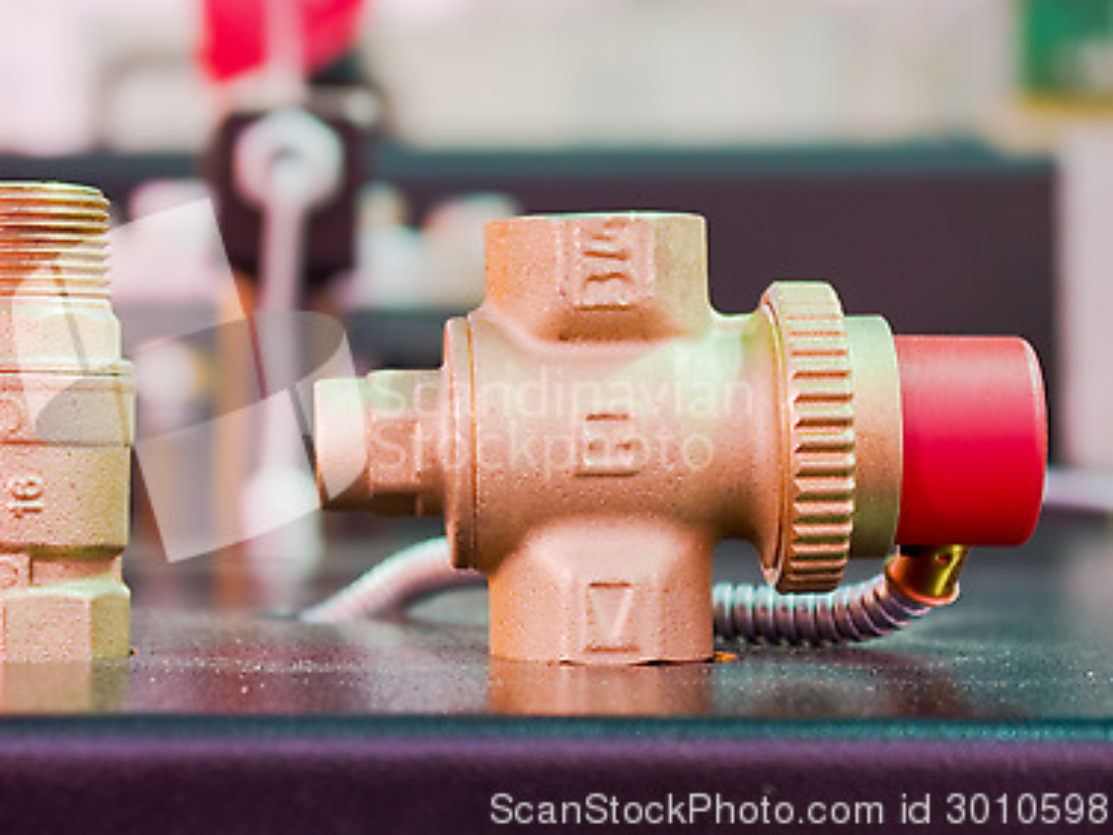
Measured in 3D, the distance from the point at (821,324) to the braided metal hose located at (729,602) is 5.2 cm.
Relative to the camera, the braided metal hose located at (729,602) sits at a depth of 39.8 cm.
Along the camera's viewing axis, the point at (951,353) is 36.9 cm out.
